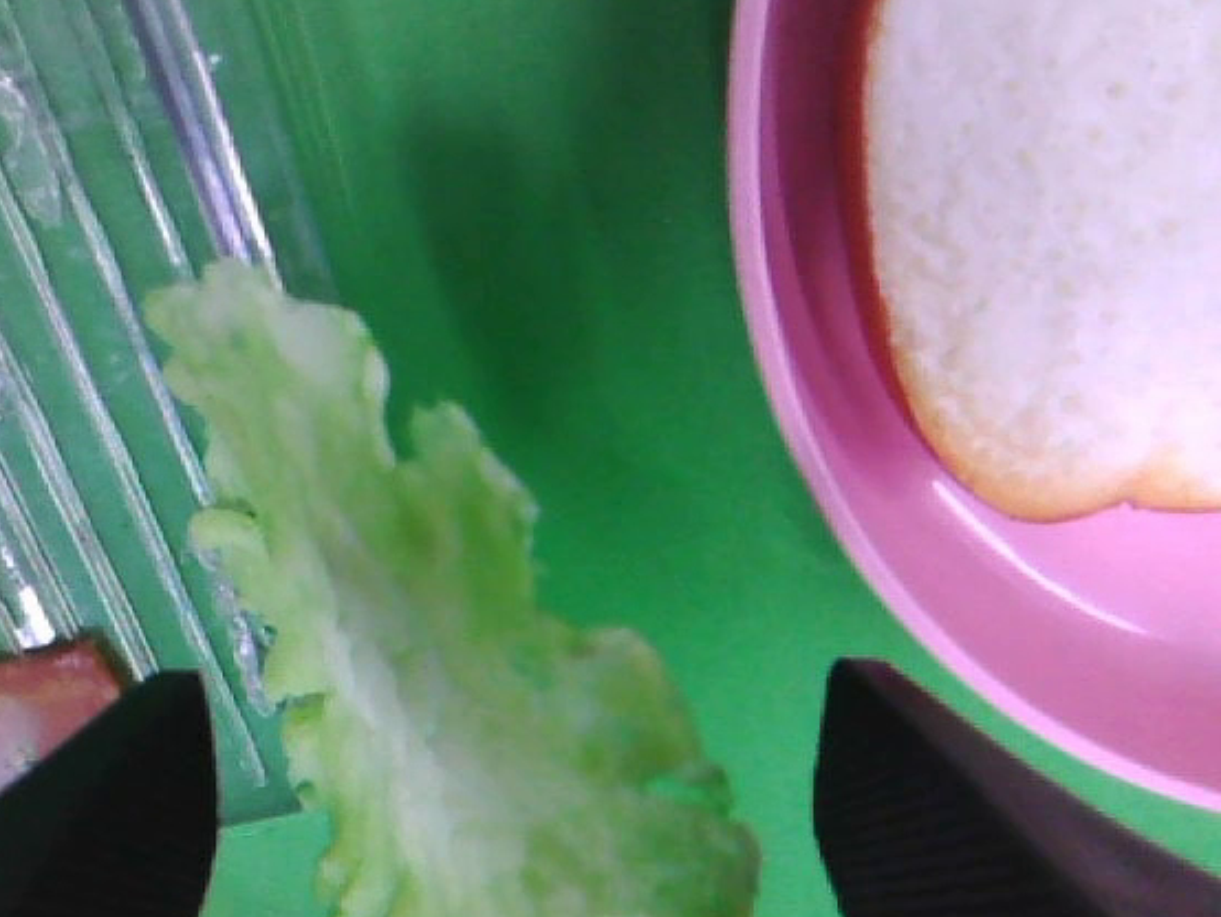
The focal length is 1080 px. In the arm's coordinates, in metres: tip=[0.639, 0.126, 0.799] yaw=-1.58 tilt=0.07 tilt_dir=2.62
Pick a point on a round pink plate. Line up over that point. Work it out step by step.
Round pink plate: pixel (1081, 624)
Spot straight below the gripper: (510, 742)
Offset right in the image ~ 0.085 m
Offset up in the image ~ -0.010 m, after correcting for the viewing angle (in raw pixels, the point is above the landing spot)
Image right, in the arm's axes = (cos(yaw), sin(yaw)) = (cos(-1.58), sin(-1.58)) = (-0.009, -1.000)
Image up, in the arm's axes = (-sin(yaw), cos(yaw)) = (1.000, -0.009)
Move = offset right * image right + offset up * image up = 0.085 * (-0.009, -1.000) + (-0.010) * (1.000, -0.009) = (-0.011, -0.085) m
New position = tip + move = (0.639, 0.126) + (-0.011, -0.085) = (0.628, 0.041) m
Distance to move = sqrt((-0.011)**2 + (-0.085)**2) = 0.086 m
Lined up before moving (within 0.02 m)? 0.086 >= 0.02, so no
